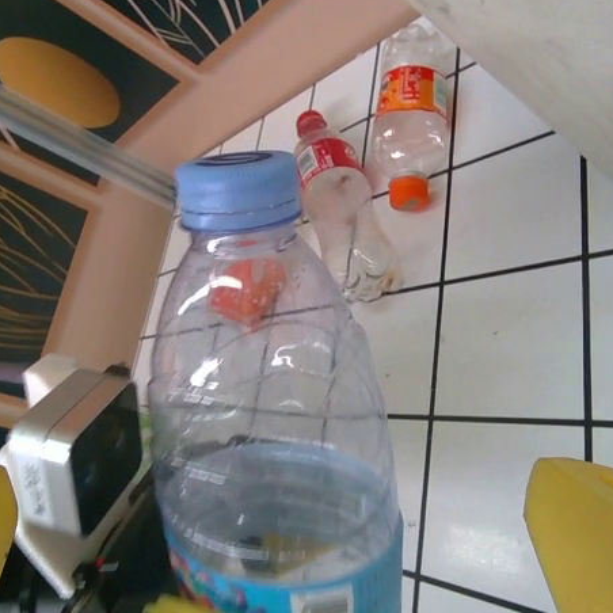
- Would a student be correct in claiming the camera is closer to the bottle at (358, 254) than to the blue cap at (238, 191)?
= no
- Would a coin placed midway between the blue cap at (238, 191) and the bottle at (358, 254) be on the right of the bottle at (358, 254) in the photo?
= no
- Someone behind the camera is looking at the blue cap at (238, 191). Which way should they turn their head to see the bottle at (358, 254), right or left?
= right
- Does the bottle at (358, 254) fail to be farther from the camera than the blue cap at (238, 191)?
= no
